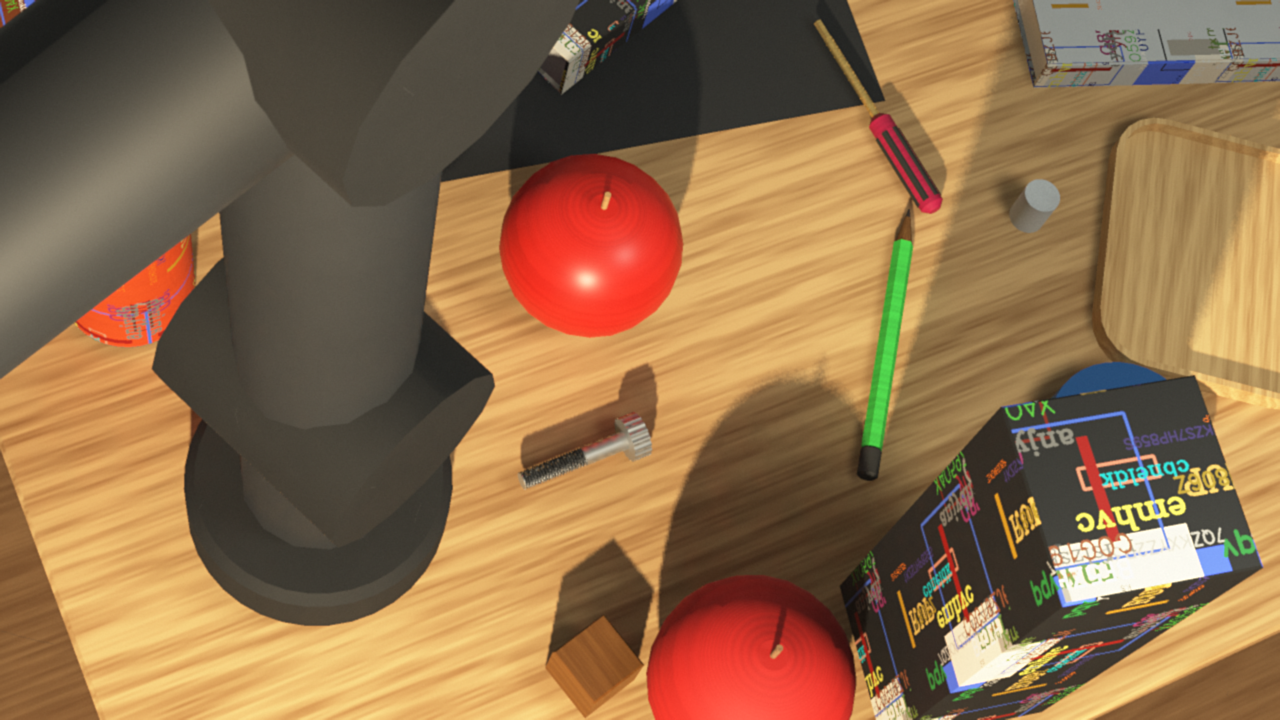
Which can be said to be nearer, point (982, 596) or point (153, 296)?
point (982, 596)

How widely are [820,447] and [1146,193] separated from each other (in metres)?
0.209

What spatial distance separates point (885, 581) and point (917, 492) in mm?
86

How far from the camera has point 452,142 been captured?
1.482ft

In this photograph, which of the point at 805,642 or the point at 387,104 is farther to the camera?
the point at 805,642

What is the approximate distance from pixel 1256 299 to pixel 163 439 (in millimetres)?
488

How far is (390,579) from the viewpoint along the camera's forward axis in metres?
0.747

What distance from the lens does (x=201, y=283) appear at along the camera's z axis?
25.06 inches

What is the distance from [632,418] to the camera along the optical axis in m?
0.807

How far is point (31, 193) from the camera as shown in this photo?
41.3 centimetres

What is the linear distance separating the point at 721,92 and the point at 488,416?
0.194m

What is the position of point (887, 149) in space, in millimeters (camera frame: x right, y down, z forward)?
(112, -95, 890)

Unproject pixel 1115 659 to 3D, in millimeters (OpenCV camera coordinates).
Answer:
(175, 110, 723)

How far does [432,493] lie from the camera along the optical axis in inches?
29.96

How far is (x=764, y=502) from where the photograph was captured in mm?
821

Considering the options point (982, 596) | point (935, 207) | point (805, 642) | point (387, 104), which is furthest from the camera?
point (935, 207)

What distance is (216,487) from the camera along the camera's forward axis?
748mm
